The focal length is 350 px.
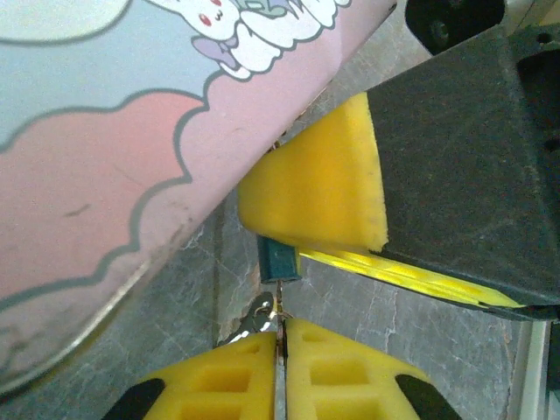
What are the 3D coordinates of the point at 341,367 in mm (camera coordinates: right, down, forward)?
(13, 31, 67)

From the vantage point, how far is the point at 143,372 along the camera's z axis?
10.2cm

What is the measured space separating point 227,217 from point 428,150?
0.088 metres

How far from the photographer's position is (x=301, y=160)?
8.3 cm

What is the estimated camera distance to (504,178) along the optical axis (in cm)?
6.5

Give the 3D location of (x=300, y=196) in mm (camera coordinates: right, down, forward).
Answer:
(6, -3, 82)

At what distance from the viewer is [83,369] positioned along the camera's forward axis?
0.093 meters

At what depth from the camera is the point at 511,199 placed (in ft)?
0.210

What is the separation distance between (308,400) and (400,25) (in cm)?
41.0

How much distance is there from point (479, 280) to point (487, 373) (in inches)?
8.47

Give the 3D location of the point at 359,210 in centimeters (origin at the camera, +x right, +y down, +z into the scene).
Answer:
(1.7, 0.0, 7.1)

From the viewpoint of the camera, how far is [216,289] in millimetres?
126

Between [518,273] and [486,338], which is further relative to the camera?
[486,338]

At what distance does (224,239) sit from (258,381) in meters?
0.077

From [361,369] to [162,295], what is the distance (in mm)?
72

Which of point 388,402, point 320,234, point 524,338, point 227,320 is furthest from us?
point 524,338

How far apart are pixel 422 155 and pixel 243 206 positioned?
0.155 feet

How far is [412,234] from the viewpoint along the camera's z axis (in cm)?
6.6

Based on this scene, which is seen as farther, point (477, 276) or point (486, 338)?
point (486, 338)

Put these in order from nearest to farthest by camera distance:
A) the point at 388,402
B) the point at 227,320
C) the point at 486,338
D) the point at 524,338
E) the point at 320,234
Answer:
the point at 388,402
the point at 320,234
the point at 227,320
the point at 486,338
the point at 524,338

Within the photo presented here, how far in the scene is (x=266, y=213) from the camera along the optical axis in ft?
0.291

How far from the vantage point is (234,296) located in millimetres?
129

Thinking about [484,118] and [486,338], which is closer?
[484,118]
